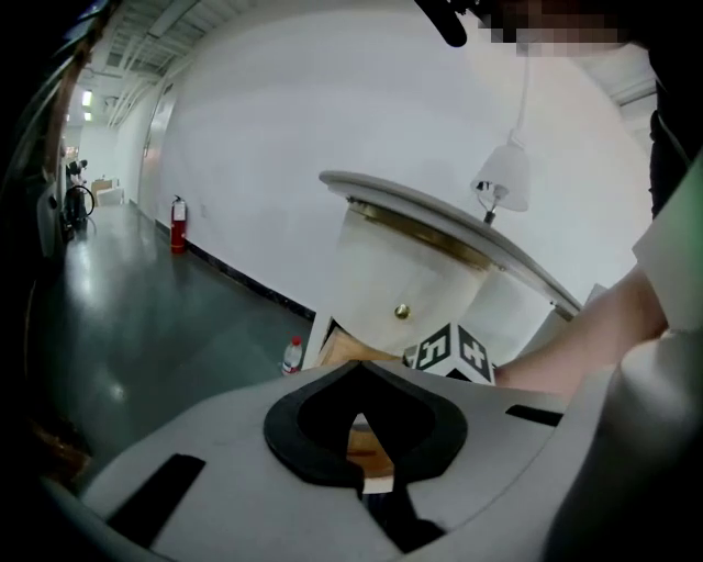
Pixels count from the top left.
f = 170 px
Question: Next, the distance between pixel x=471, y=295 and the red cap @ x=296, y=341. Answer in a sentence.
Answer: distance from pixel x=471, y=295 to the red cap @ x=296, y=341 is roughly 57.6 centimeters

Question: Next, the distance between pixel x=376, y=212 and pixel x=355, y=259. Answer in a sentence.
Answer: distance from pixel x=376, y=212 to pixel x=355, y=259 is roughly 9.6 centimeters

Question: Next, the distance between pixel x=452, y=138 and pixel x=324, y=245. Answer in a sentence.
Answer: distance from pixel x=452, y=138 to pixel x=324, y=245 is roughly 78.6 centimeters

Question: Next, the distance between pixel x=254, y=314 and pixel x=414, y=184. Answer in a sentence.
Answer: distance from pixel x=254, y=314 to pixel x=414, y=184 is roughly 108.1 centimeters

